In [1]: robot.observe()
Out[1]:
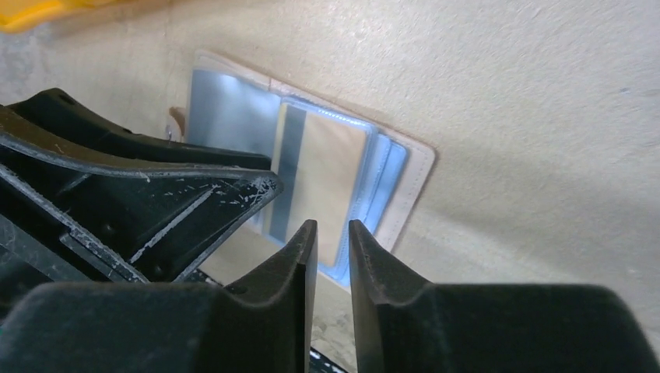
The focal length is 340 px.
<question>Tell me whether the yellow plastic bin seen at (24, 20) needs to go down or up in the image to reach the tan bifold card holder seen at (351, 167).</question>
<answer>Down.</answer>
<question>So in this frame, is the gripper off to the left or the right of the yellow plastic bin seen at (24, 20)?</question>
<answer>Right.</answer>
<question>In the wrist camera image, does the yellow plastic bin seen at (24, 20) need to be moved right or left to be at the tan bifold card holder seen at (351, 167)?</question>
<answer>Right.</answer>
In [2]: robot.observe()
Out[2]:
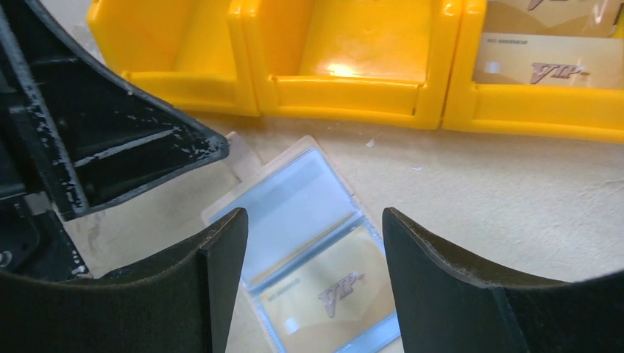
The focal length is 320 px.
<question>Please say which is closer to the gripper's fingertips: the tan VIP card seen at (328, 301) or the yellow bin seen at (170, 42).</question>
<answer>The tan VIP card.</answer>
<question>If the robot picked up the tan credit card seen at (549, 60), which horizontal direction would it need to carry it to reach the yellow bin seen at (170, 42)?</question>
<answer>Left.</answer>
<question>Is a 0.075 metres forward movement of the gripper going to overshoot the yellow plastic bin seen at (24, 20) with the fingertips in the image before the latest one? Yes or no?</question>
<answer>No.</answer>
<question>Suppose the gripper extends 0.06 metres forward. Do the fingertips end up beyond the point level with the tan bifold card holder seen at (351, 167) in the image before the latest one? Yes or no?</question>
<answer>Yes.</answer>
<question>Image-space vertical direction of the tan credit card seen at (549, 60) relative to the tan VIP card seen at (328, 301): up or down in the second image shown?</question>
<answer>Up.</answer>
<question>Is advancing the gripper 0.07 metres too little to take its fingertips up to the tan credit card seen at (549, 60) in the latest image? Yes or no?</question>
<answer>Yes.</answer>
